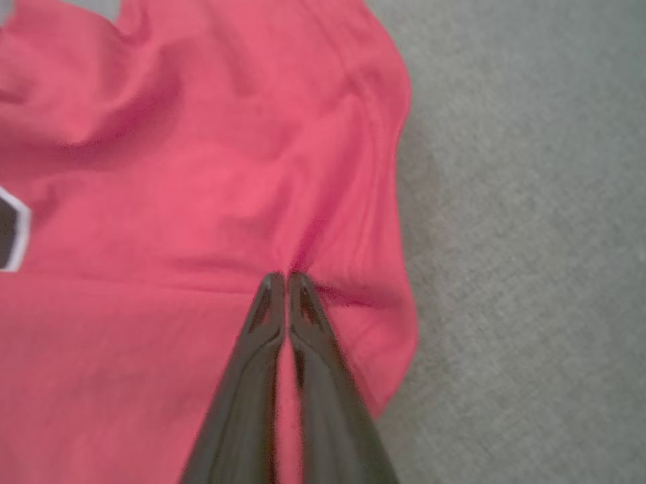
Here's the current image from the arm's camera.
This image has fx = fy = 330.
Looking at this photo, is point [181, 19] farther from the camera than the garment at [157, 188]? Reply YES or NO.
YES.
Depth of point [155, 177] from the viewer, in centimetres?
~11.8 centimetres.
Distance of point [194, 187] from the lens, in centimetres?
~11.6 centimetres.
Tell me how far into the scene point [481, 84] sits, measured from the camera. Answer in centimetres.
~13.5 centimetres.
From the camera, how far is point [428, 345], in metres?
~0.101 metres.
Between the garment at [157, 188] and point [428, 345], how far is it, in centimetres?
~10.6 centimetres.
